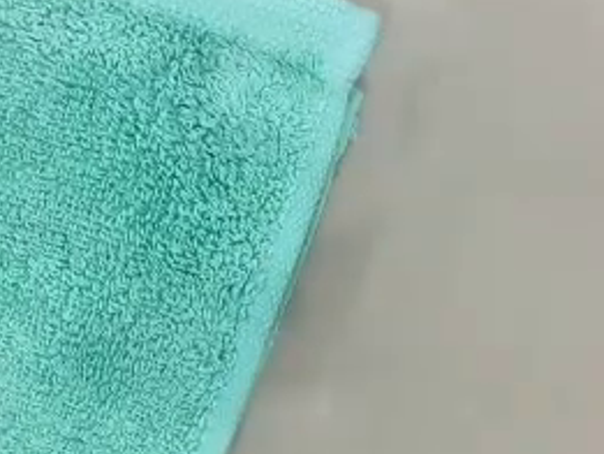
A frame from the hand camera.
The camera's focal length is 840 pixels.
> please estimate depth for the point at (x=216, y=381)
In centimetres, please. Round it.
20
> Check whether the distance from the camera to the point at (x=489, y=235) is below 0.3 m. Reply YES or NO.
YES.
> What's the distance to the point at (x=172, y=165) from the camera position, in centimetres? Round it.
20
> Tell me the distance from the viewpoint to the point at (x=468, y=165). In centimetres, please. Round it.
20
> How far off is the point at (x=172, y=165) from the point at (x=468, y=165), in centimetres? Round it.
7
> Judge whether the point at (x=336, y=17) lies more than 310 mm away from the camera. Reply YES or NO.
NO.
